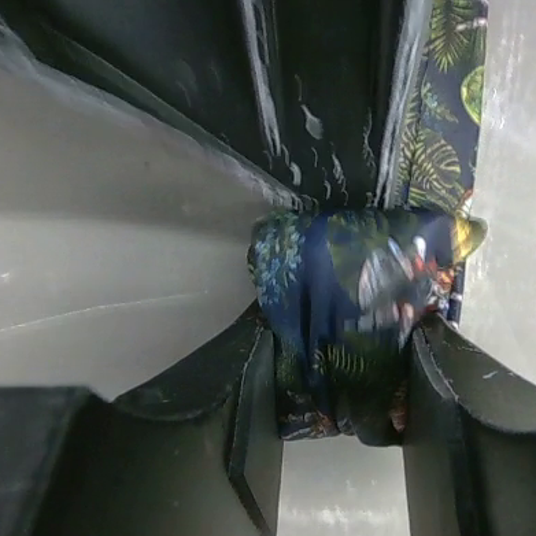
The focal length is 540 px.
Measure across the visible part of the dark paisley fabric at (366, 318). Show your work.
Real size ≈ 5.2 cm
Opposite edges: (366, 210), (366, 443)
Size in the image = 443 − 210 = 233 px
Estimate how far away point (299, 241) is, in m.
0.109
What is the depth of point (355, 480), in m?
0.162
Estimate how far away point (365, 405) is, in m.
0.113
